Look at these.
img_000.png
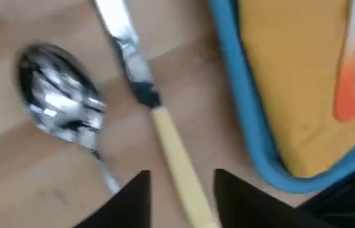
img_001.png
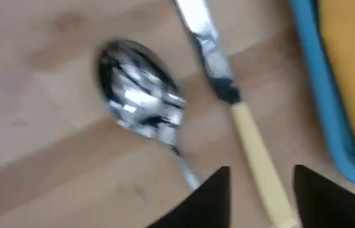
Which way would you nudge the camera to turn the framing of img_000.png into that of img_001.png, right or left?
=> left
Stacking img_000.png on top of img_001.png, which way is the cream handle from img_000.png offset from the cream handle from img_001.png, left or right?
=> left
